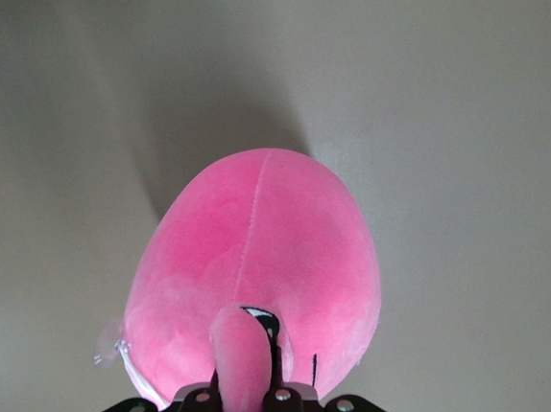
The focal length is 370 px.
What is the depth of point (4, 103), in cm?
36.7
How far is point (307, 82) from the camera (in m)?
0.35
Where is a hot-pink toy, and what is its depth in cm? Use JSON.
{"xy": [266, 235], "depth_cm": 17.5}
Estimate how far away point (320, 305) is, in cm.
17.2
